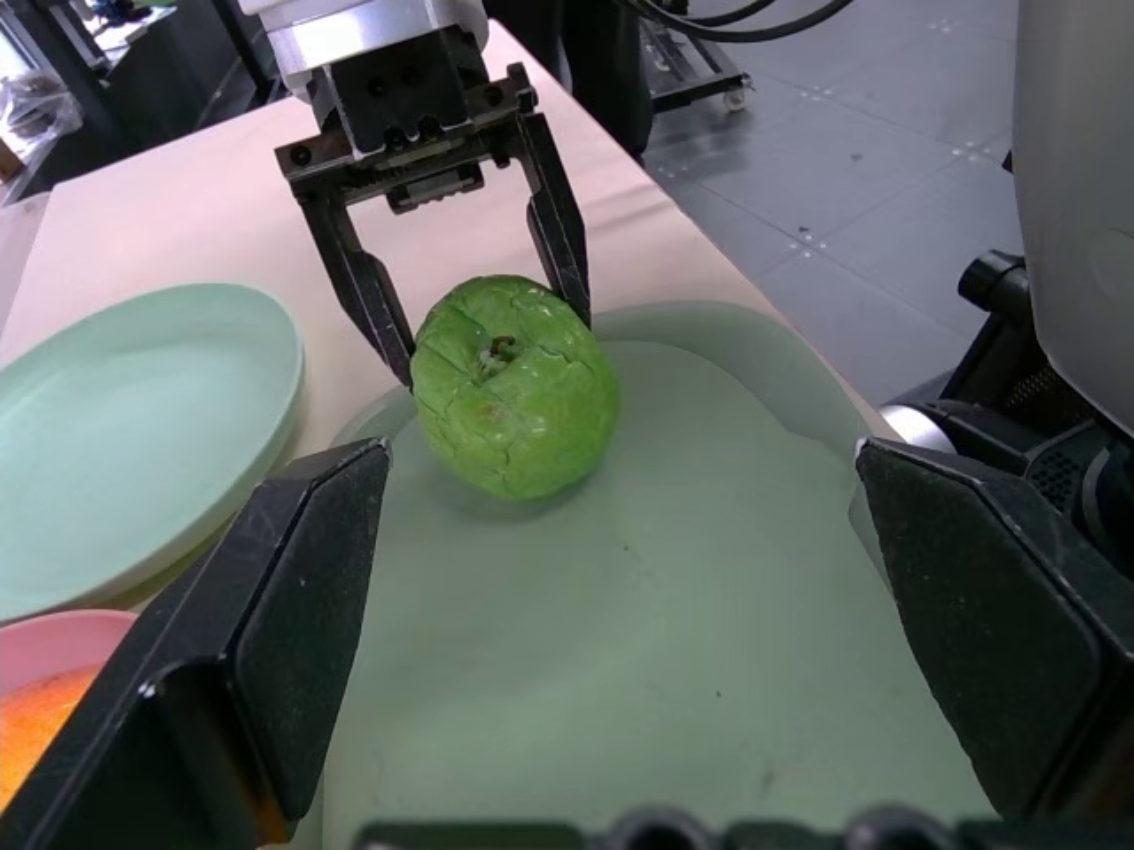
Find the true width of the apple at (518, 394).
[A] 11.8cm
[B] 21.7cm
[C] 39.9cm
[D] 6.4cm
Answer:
D
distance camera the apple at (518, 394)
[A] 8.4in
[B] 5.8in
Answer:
A
